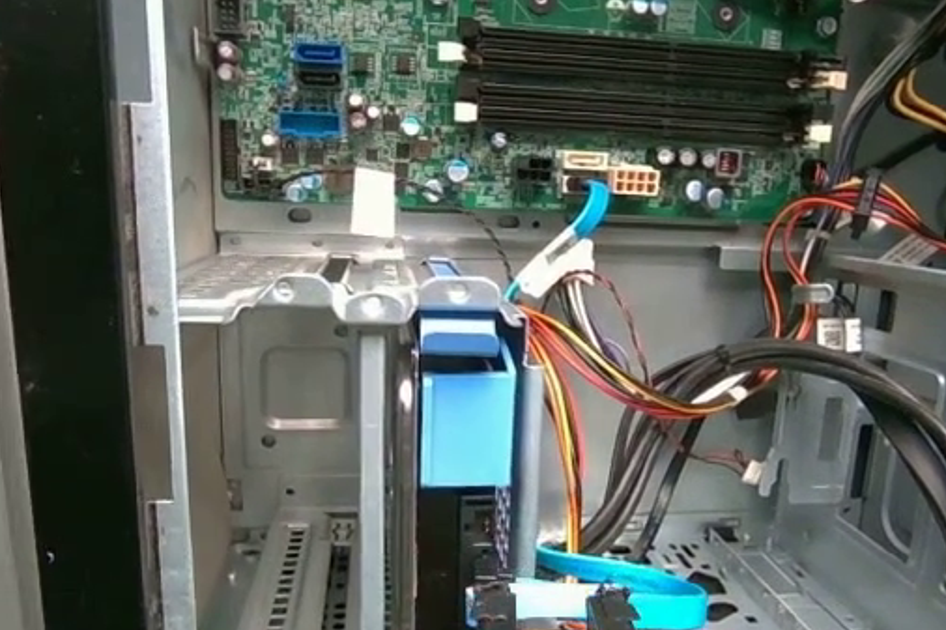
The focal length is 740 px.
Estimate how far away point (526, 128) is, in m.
0.287
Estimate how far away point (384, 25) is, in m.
0.275
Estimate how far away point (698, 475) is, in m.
0.354
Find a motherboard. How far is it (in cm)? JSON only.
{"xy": [498, 49], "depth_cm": 27.7}
